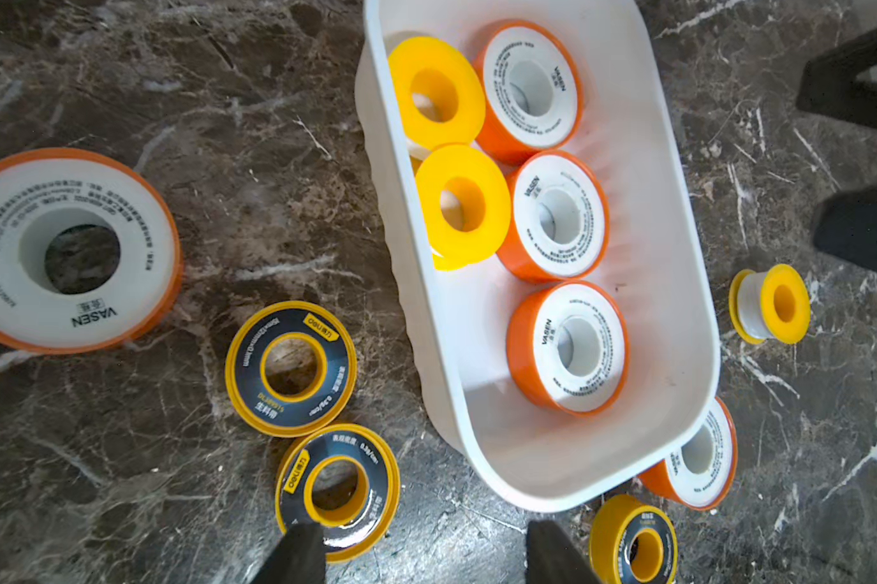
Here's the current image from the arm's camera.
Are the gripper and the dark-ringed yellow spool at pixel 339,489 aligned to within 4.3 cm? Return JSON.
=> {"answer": false}
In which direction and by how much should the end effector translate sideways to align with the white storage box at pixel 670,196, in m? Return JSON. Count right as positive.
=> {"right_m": 0.132}
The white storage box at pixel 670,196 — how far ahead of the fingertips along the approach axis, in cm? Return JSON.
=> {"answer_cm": 16.4}
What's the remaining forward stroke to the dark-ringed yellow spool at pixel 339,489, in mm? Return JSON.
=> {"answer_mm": 86}
